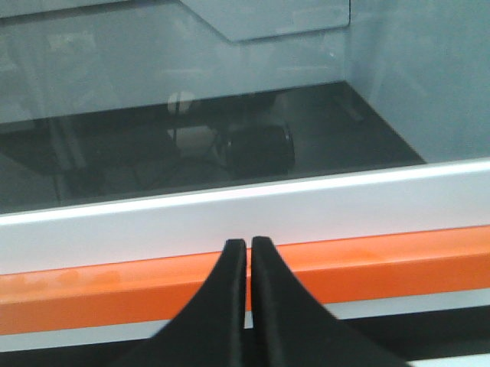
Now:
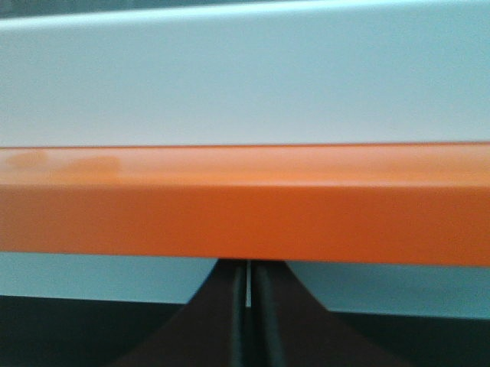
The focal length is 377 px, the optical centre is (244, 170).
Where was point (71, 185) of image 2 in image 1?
[101, 294]
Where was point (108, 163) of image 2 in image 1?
[116, 278]
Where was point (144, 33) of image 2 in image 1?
[127, 218]
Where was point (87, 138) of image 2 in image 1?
[102, 262]
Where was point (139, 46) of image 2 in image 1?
[125, 223]
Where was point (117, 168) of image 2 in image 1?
[121, 281]
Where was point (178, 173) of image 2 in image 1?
[151, 282]
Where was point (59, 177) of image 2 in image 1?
[94, 290]
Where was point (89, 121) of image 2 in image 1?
[102, 255]
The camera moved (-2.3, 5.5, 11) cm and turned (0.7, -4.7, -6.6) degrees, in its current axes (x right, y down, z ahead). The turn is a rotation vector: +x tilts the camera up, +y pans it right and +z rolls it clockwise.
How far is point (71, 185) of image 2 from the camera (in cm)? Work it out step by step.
In image 1: (101, 294)
Lens distortion: small
With the camera's turn undone = (101, 294) rotated by (-0.7, 4.7, 6.6) degrees = (122, 280)
Parallax in y = 280 − 185 = 95 px
Pixels from centre = 280 − 170 = 110 px
Depth = (focal length × move down − pixels from centre × move ahead) ÷ parallax = (377 × 5.5 − 110 × 11) ÷ 95 = (2073.5 − 1210) ÷ 95 = 863.5 ÷ 95 = 9.1 cm
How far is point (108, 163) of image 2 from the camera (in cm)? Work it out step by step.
In image 1: (116, 278)
Lens distortion: small
With the camera's turn undone = (116, 278) rotated by (-0.7, 4.7, 6.6) degrees = (138, 267)
Parallax in y = 267 − 163 = 104 px
Pixels from centre = 267 − 170 = 97 px
Depth = (focal length × move down − pixels from centre × move ahead) ÷ parallax = (377 × 5.5 − 97 × 11) ÷ 104 = (2073.5 − 1067) ÷ 104 = 1006.5 ÷ 104 = 9.7 cm
